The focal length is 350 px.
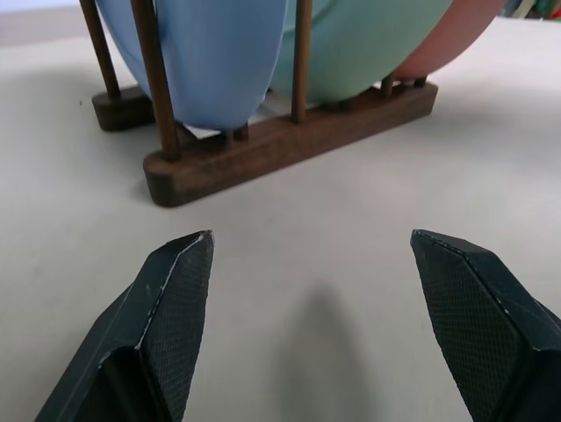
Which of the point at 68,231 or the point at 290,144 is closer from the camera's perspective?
the point at 68,231

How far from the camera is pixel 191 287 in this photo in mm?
85

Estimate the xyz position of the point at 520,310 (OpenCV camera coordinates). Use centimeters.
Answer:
(4.3, 1.8, 6.2)

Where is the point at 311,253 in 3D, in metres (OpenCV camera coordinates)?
(0.013, 0.017, 0.143)

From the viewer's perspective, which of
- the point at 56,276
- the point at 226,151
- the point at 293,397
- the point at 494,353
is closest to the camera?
the point at 494,353

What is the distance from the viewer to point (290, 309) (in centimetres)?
12.1

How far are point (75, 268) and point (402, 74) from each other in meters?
0.221

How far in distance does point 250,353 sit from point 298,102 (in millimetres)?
136

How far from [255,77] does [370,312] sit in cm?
10.1

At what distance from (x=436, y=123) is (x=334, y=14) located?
0.118m

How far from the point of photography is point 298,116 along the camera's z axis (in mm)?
197

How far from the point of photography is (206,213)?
0.164 m

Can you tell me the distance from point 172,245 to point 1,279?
89mm

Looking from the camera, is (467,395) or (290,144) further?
(290,144)

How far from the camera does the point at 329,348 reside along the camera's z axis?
11.0 centimetres

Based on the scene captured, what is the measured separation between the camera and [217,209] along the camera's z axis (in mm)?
166

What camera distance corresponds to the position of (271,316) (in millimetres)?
118

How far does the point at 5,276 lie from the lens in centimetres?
12.8

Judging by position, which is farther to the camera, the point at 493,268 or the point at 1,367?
the point at 1,367

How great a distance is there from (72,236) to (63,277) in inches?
0.91

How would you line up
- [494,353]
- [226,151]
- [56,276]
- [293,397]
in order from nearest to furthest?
[494,353], [293,397], [56,276], [226,151]

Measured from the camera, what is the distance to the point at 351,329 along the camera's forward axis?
0.379 feet

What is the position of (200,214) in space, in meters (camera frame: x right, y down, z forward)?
(-0.037, 0.002, 0.163)
